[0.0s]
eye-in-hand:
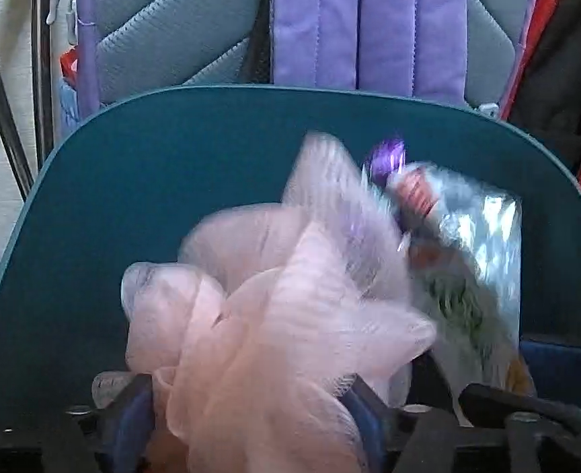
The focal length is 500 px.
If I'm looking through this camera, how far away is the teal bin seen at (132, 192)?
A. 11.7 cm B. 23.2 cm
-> B
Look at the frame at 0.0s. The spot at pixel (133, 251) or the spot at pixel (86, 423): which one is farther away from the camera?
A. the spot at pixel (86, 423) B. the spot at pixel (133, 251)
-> B
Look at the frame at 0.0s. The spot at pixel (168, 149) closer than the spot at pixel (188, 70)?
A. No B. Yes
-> B
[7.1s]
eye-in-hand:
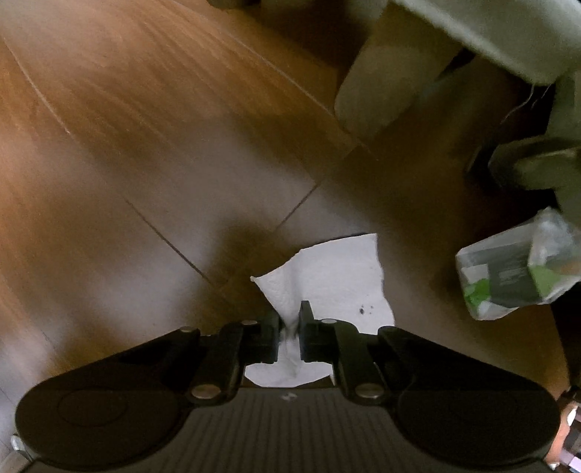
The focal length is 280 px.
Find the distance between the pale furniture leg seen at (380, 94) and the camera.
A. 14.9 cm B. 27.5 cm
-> A
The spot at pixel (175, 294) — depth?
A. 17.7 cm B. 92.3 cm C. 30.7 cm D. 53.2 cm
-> A
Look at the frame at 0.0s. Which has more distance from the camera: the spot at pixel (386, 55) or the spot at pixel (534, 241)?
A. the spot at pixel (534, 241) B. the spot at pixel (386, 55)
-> B
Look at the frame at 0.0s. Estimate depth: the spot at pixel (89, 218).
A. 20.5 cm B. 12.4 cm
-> A
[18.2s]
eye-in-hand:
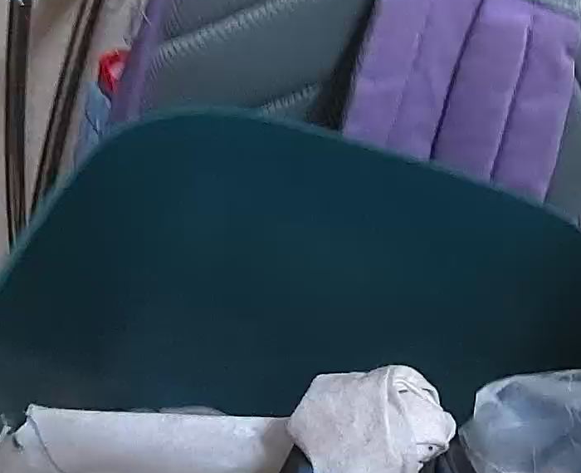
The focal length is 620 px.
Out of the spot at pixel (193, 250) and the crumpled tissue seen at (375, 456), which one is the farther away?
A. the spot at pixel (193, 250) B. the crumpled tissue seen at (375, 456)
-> A
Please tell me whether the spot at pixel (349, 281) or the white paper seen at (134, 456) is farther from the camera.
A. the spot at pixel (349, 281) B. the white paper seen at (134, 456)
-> A
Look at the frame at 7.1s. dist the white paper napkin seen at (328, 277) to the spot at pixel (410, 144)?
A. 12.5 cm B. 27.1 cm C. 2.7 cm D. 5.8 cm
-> A
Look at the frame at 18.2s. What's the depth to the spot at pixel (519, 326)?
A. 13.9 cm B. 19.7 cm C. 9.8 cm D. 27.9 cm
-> D
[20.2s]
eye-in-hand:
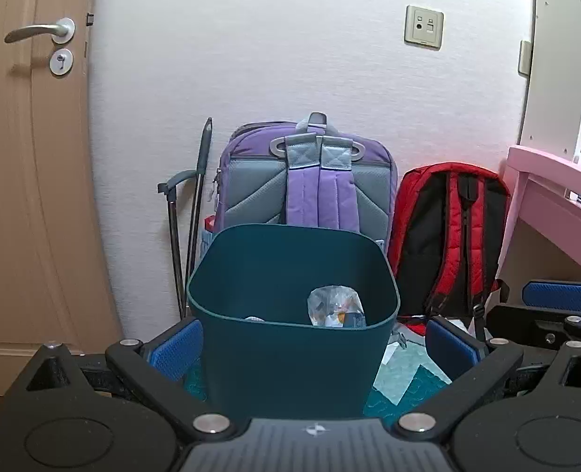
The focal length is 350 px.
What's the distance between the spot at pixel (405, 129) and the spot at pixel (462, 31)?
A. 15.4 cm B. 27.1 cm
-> B
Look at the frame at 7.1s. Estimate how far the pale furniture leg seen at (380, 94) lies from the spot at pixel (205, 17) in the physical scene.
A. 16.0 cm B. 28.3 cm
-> A
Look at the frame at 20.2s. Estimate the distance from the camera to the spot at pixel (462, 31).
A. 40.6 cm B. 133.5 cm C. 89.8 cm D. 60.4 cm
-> D
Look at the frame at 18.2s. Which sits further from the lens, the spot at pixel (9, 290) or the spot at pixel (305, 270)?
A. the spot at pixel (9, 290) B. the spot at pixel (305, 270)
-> B
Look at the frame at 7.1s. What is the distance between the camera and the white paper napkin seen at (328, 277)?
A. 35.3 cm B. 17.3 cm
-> B
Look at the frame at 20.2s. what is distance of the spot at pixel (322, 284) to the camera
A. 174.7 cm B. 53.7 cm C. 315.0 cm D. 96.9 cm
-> B
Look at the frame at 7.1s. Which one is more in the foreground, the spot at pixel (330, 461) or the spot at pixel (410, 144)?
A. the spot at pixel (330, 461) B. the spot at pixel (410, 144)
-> A
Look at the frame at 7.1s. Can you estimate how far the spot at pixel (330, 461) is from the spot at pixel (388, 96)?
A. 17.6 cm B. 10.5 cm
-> A
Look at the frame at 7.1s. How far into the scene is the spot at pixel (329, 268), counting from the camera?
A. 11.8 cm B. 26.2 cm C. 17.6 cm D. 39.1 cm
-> C
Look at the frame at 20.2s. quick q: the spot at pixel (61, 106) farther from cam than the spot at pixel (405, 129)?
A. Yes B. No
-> B
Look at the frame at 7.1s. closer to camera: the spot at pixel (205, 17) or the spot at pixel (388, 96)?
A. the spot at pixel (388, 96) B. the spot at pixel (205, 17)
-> A
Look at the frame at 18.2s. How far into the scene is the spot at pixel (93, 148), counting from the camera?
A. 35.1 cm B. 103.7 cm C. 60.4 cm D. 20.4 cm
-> D
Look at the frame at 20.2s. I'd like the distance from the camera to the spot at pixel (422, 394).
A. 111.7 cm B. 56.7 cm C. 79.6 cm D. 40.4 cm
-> B
